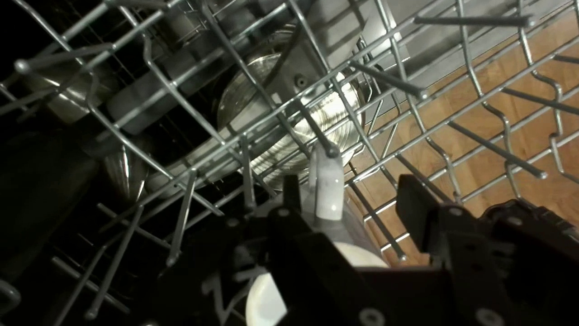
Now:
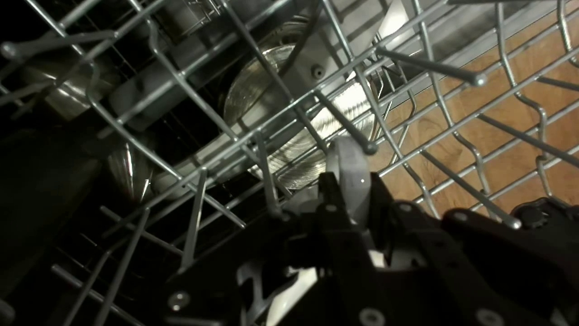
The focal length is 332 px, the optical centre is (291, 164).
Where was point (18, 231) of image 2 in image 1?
[23, 223]
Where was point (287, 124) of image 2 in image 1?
[271, 129]
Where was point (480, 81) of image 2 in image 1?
[424, 96]
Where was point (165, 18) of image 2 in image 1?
[162, 25]
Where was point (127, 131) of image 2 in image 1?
[123, 135]
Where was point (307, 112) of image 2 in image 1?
[289, 118]
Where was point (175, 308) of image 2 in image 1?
on the gripper
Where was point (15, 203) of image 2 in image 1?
[21, 198]
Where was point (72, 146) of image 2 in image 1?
[72, 148]
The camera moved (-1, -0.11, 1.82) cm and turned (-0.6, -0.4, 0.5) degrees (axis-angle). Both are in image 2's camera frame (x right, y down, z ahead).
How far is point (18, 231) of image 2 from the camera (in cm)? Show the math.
Same point in image 1: (23, 223)
Lens distortion: small
With the camera's turn undone = (23, 223) rotated by (0.6, 0.4, -0.5) degrees = (28, 221)
Disparity in x = 28 - 18 = 10 px
Pixels from centre = 28 - 291 = -263 px
Depth = (focal length · move right - pixels from centre · move ahead) / disparity = (332 · (-1) - (-263) · 1.82) / 10 = (-332 - (-478.66)) / 10 = 146.66 / 10 = 14.7 cm
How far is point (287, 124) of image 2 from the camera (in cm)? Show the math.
Same point in image 1: (271, 129)
Lens distortion: small
With the camera's turn undone = (271, 129) rotated by (0.6, 0.4, -0.5) degrees = (273, 126)
Disparity in x = 273 - 287 = -14 px
Pixels from centre = 273 - 291 = -18 px
Depth = (focal length · move right - pixels from centre · move ahead) / disparity = (332 · (-1) - (-18) · 1.82) / (-14) = (-332 - (-32.76)) / (-14) = -299.24 / (-14) = 21.4 cm
